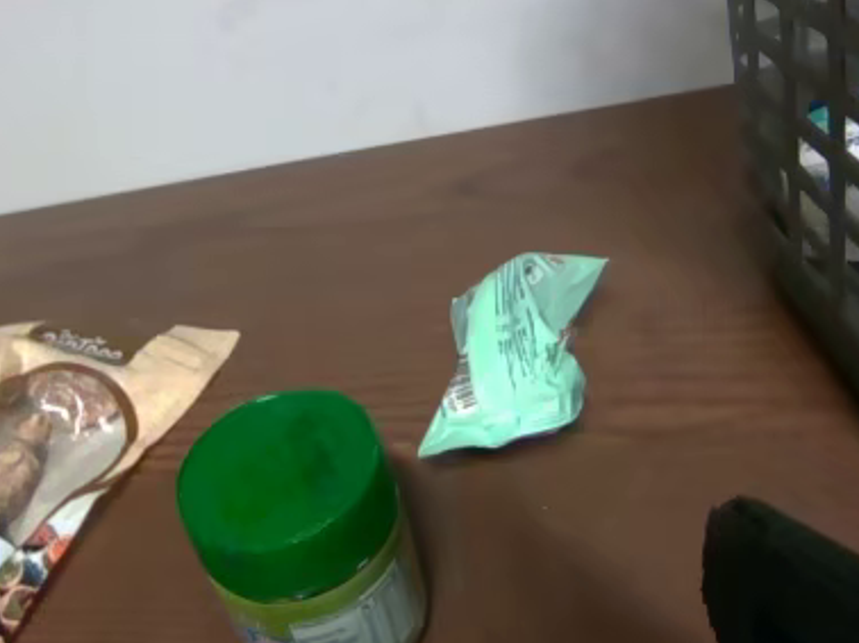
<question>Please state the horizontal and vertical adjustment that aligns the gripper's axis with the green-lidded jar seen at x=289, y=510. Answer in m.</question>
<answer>0.015 m to the left, 0.083 m down</answer>
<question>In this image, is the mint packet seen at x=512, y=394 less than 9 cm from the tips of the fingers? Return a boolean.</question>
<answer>false</answer>
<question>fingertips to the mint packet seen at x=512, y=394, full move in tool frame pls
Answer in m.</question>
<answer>0.067 m to the right, 0.099 m down, 0.171 m forward</answer>
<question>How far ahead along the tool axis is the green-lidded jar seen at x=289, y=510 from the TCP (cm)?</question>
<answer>9.1 cm</answer>
